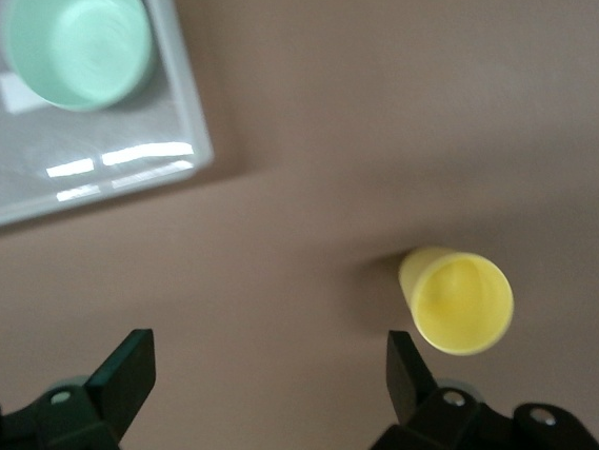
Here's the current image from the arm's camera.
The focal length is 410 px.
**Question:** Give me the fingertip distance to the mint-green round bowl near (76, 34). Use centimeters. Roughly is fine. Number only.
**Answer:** 35

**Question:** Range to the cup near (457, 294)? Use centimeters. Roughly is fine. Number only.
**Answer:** 37

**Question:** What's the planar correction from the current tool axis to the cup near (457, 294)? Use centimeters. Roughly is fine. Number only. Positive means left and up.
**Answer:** -16, -4

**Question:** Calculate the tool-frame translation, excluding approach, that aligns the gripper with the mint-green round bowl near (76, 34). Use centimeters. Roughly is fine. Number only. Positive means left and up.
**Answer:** 19, 20

